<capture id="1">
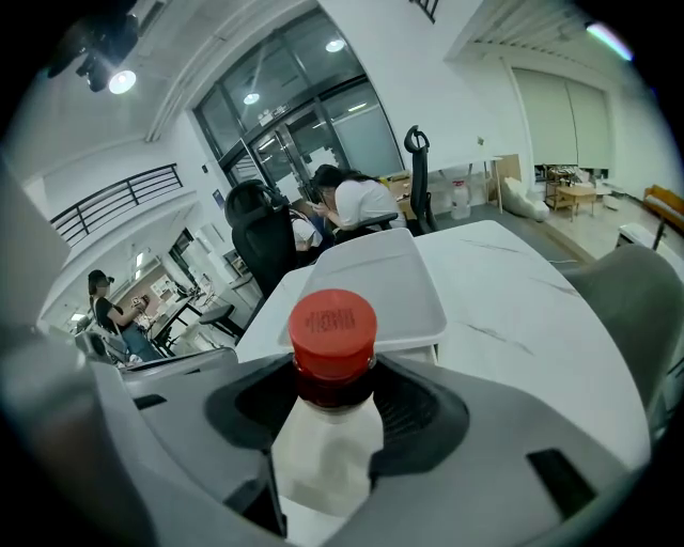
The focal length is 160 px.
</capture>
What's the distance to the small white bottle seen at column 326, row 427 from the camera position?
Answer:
about 0.14 m
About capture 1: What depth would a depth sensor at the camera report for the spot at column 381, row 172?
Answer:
about 2.47 m
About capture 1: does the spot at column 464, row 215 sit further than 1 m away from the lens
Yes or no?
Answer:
yes
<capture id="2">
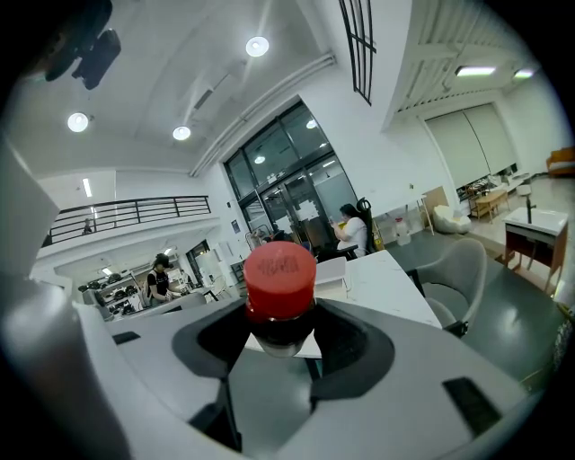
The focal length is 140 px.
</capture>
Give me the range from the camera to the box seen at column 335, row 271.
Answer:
about 0.65 m
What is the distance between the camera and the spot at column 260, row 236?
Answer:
about 3.95 m
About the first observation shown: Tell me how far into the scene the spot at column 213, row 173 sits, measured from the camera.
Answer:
about 2.64 m
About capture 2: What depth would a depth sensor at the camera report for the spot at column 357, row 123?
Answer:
about 2.42 m
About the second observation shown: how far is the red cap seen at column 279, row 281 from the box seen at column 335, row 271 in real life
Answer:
about 0.63 m
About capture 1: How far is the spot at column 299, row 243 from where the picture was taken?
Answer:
about 1.36 m
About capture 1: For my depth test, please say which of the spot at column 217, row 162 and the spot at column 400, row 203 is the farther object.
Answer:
the spot at column 217, row 162
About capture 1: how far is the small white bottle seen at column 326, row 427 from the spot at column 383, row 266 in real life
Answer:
about 0.22 m
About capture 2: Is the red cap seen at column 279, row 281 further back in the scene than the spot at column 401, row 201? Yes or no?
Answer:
no
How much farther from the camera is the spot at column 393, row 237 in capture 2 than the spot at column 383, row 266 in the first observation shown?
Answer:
2.17 m
